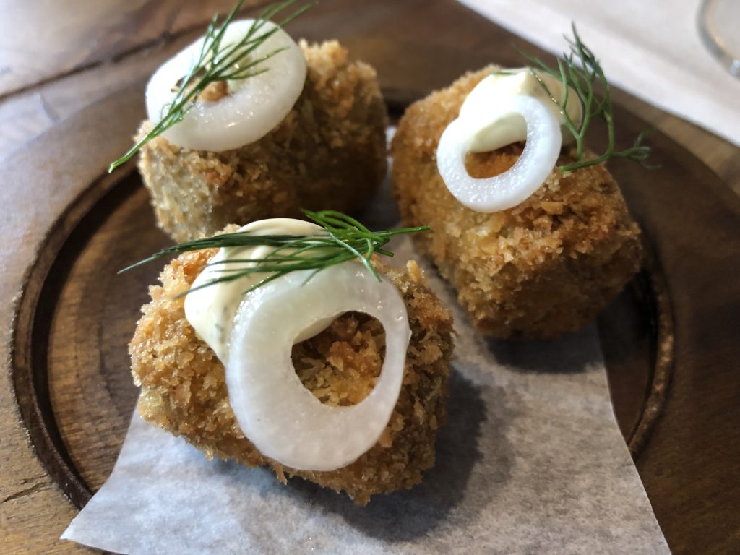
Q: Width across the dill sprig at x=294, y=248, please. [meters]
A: 0.010 meters
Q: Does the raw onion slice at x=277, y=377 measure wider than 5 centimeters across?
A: no
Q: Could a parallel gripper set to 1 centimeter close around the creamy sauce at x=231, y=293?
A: no
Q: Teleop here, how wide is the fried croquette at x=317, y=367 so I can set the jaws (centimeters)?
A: 4.5 centimeters
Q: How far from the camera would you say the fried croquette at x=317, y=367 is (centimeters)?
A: 12.0 centimeters
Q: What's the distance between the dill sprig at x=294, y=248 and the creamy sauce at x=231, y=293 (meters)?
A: 0.011 meters
